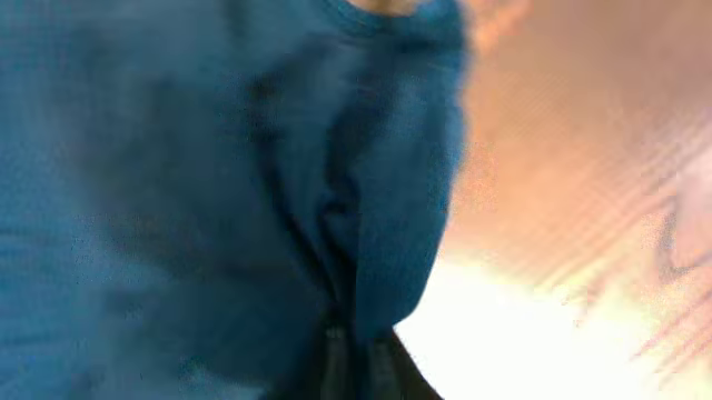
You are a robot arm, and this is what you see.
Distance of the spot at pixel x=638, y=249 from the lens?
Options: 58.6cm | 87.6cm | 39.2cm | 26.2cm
26.2cm
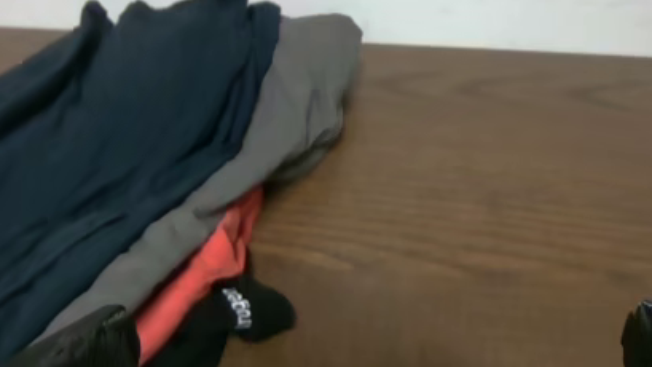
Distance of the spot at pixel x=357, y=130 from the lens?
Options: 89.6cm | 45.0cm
45.0cm
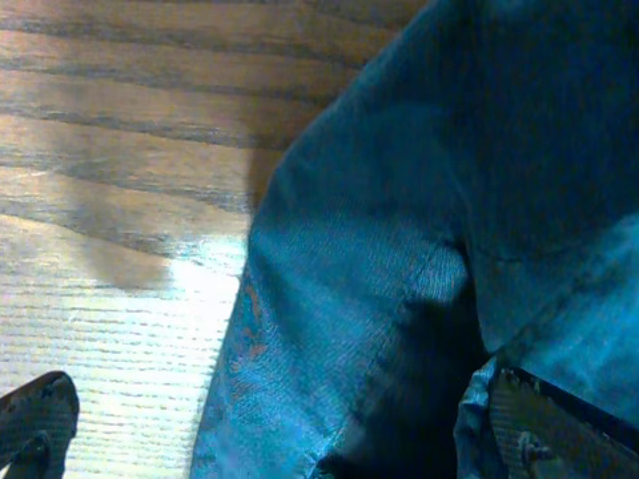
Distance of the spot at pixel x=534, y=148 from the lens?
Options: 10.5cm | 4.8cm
10.5cm
